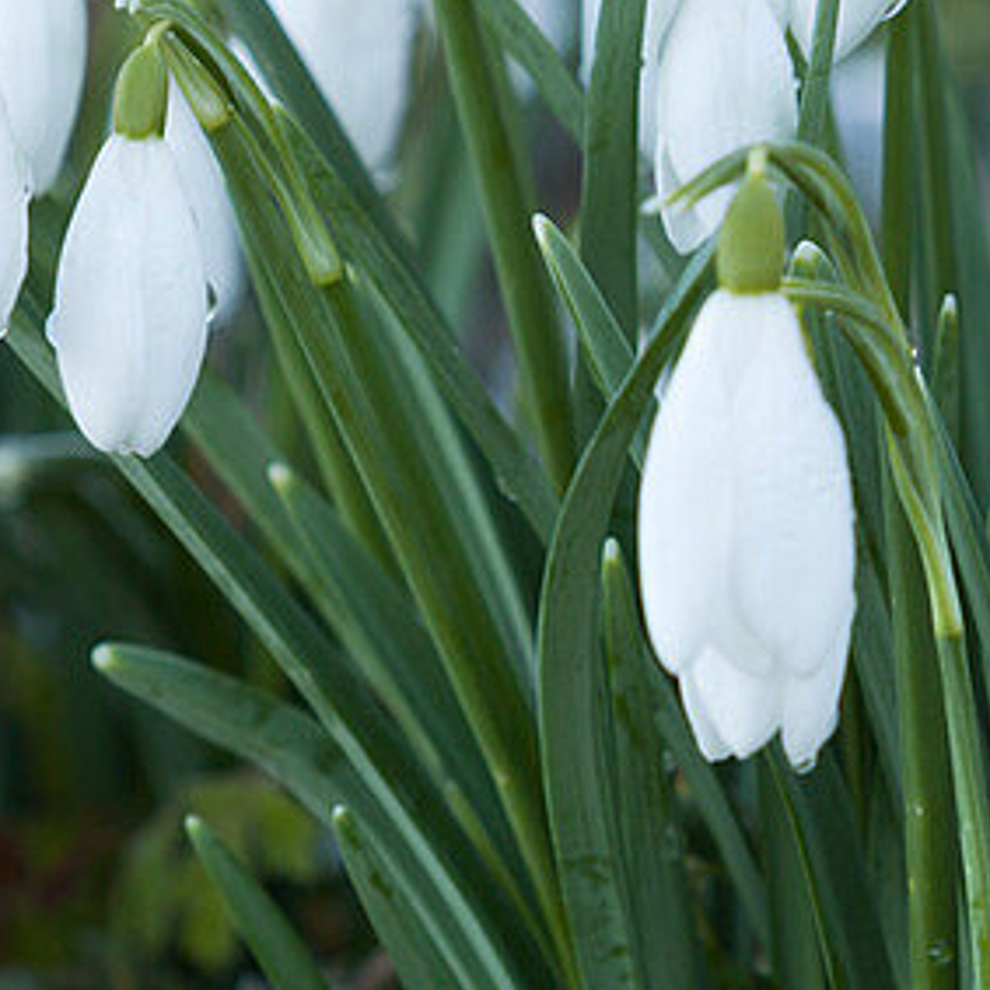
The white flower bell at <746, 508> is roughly 0.4 inches across.
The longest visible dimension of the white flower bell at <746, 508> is 1.0 inches.
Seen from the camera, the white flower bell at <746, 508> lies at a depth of 8.7 inches.
